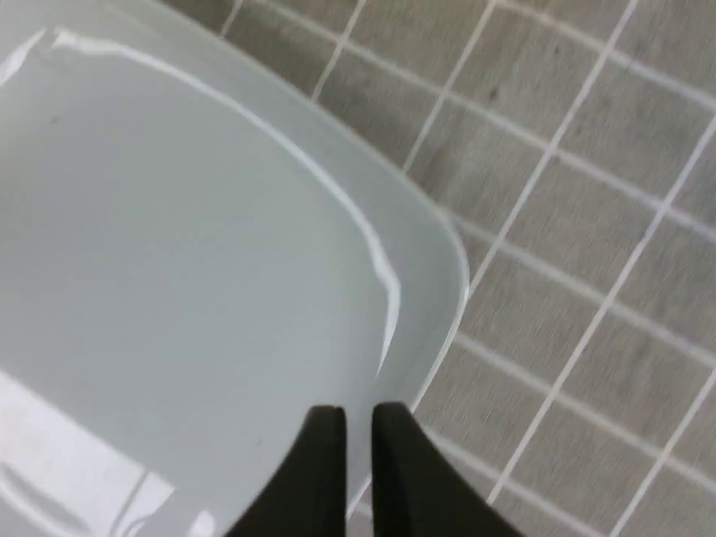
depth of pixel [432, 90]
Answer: about 282 mm
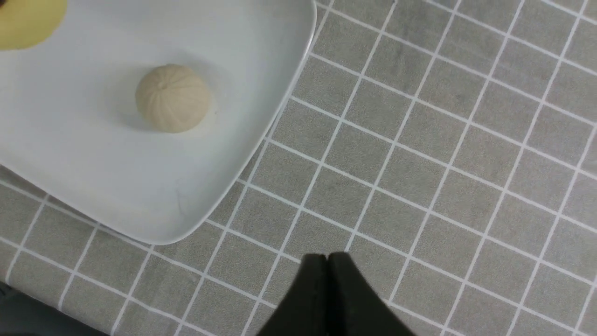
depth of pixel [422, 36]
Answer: about 355 mm
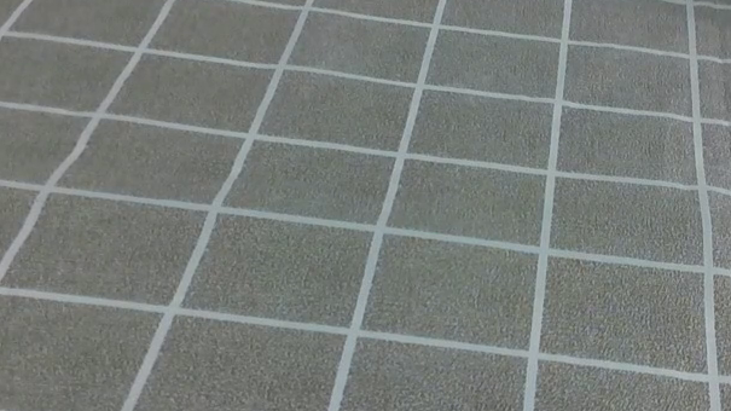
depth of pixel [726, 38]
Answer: about 408 mm
